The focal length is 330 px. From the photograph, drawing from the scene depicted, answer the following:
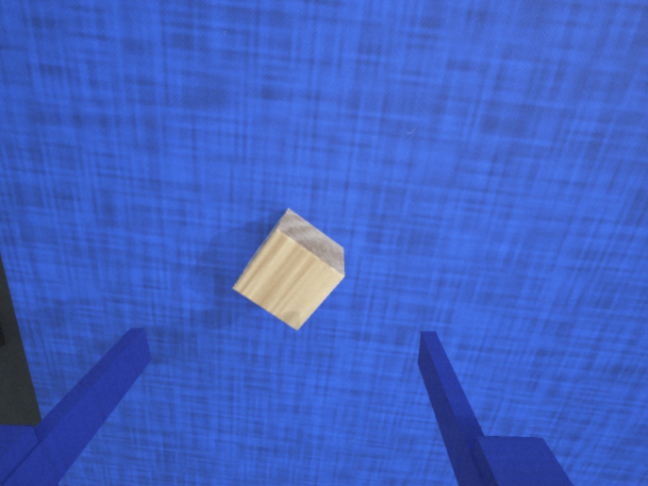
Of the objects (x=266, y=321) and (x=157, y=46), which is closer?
(x=157, y=46)

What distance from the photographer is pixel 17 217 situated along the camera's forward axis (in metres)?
0.22

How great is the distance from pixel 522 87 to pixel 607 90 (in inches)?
1.83

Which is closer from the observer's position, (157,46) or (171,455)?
(157,46)

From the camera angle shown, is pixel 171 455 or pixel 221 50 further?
pixel 171 455

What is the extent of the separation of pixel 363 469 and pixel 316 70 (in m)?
0.32

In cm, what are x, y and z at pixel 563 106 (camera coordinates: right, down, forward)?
(13.5, -7.7, 18.5)

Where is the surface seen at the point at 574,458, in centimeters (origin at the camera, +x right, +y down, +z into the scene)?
(20.9, 17.9, 27.7)

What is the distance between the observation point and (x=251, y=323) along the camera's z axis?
24.4cm

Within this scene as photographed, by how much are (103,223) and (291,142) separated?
5.48 inches

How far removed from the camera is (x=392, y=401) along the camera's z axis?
0.26 metres

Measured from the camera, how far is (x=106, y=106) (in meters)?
0.19

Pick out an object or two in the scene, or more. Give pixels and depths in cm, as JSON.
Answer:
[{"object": "block", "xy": [292, 270], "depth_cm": 17.8}]

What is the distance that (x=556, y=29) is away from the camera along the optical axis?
17.2 centimetres

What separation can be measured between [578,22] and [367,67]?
0.362 feet

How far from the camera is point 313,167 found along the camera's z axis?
0.20 m

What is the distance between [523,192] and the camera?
20.2 centimetres

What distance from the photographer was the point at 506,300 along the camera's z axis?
9.00 inches
